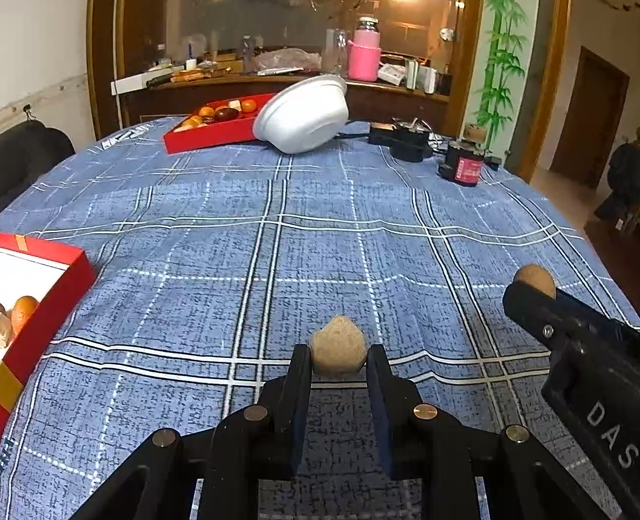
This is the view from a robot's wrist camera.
How far back from the lens is the pink bottle near (364, 57)?
(1) 41.6 centimetres
(2) 26.6 centimetres
(3) 65.0 centimetres
(3) 65.0 centimetres
How far is the white bowl near (304, 118) from where the picture was taken?
(1) 9.1 centimetres
(2) 17.9 centimetres
(3) 4.6 centimetres
(4) 35.3 centimetres
(4) 35.3 centimetres
I want to know how far the spot at pixel (529, 197) is from the camera.
(1) 114.6 centimetres
(2) 32.9 centimetres
(3) 213.8 centimetres
(4) 61.4 centimetres
(2) 32.9 centimetres
Is the blue plaid cloth near (282, 233) farther from the camera than the spot at pixel (290, 330)?
(1) No
(2) Yes
(2) Yes
How do the red label near (464, 164) and the spot at pixel (486, 385) compare, which is closer to the camera?
(1) the spot at pixel (486, 385)
(2) the red label near (464, 164)
(1) the spot at pixel (486, 385)
